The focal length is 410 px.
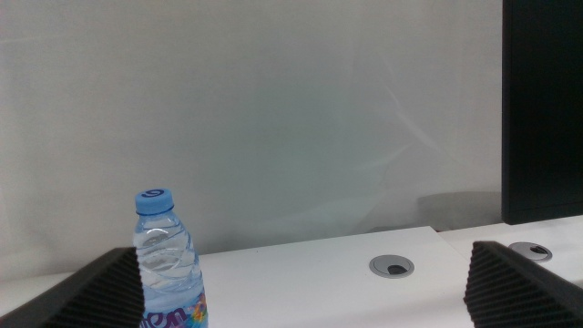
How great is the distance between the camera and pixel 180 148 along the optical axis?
57.9cm

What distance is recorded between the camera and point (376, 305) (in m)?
0.458

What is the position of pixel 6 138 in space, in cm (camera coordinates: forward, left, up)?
(53.3, 36.7, 3.1)

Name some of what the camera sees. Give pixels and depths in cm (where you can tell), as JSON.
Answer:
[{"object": "round cable grommet", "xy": [392, 266]}, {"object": "black screen", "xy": [542, 109], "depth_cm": 41.6}]

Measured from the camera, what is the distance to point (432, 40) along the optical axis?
0.609 metres

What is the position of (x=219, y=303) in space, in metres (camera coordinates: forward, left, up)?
(0.468, 0.082, -0.159)

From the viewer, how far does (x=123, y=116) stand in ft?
1.815

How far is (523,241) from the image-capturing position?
595 mm

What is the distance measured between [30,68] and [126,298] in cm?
52.2

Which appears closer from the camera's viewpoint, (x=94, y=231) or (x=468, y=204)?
(x=94, y=231)

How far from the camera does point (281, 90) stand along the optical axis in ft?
1.912

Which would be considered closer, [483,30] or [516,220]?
[516,220]

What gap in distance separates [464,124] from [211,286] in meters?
0.458

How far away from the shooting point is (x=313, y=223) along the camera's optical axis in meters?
0.654

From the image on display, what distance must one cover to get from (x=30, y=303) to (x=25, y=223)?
22.71 inches

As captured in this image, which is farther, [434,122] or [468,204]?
[468,204]

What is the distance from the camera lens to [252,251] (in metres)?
0.584

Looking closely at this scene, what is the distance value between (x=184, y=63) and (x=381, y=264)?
0.371m
